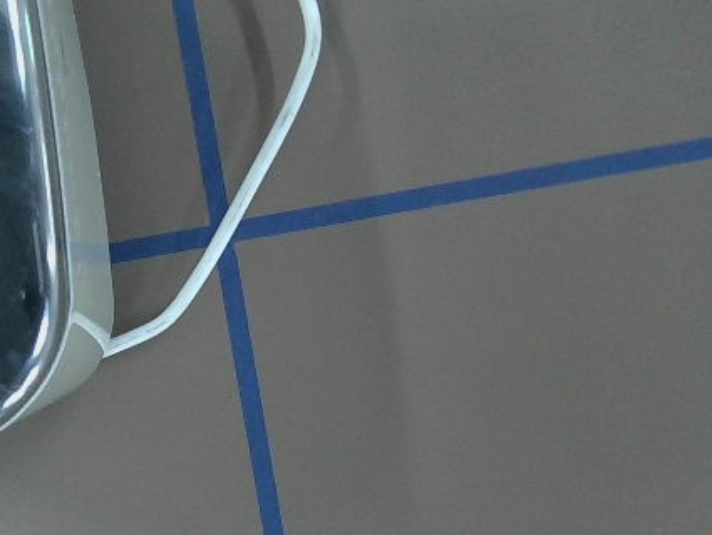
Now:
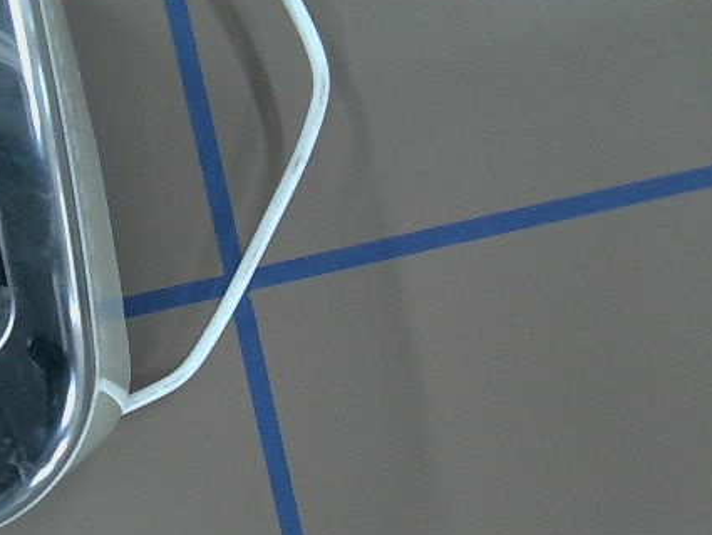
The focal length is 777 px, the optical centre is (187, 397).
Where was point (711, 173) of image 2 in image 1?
[693, 147]
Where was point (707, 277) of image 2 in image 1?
[682, 250]
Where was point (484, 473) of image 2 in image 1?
[453, 431]
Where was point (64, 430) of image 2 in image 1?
[37, 356]
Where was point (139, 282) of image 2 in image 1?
[126, 229]
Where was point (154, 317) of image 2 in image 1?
[141, 264]
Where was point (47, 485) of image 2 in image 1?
[20, 408]
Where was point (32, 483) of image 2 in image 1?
[5, 405]
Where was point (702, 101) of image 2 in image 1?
[690, 74]
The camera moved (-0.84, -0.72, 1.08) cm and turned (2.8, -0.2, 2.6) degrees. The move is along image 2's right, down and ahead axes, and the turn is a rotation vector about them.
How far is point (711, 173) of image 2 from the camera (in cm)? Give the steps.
Same point in image 1: (693, 147)
Lens distortion: small
Without the rotation = (693, 147) rotated by (-2.8, 0.2, -2.6) degrees = (678, 165)
Disparity in x = 678 − 711 = -33 px
Pixels from centre = 678 − 187 = 491 px
Depth = (focal length × move right − pixels from centre × move ahead) ÷ disparity = (777 × (-0.84) − 491 × 1.08) ÷ (-33) = (-652.68 − 530.28) ÷ (-33) = -1182.96 ÷ (-33) = 35.8 cm
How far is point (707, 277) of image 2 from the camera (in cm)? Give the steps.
Same point in image 1: (682, 250)
Lens distortion: small
Without the rotation = (682, 250) rotated by (-2.8, 0.2, -2.6) degrees = (675, 267)
Disparity in x = 675 − 707 = -32 px
Pixels from centre = 675 − 187 = 488 px
Depth = (focal length × move right − pixels from centre × move ahead) ÷ disparity = (777 × (-0.84) − 488 × 1.08) ÷ (-32) = (-652.68 − 527.04) ÷ (-32) = -1179.72 ÷ (-32) = 36.9 cm
